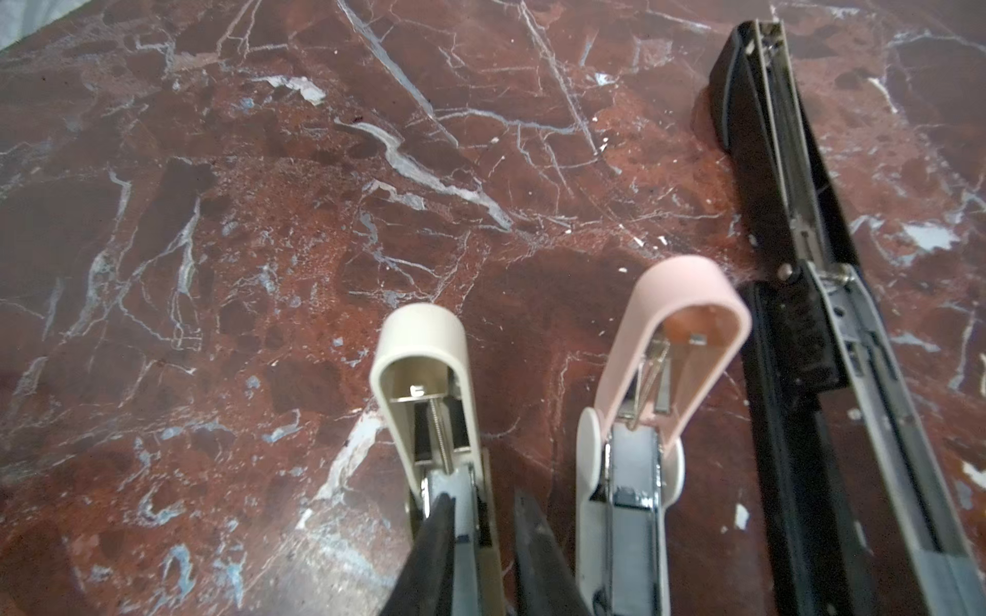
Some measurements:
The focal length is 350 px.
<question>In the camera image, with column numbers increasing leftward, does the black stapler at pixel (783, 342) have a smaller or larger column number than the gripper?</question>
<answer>Smaller.</answer>
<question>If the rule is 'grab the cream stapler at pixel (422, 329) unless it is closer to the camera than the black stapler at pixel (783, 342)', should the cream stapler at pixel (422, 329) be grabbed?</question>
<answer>No.</answer>
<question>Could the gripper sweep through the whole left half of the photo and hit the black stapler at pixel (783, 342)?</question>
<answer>No.</answer>
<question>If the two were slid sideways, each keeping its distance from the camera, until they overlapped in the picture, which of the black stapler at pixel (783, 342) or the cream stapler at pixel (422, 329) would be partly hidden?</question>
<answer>The black stapler.</answer>
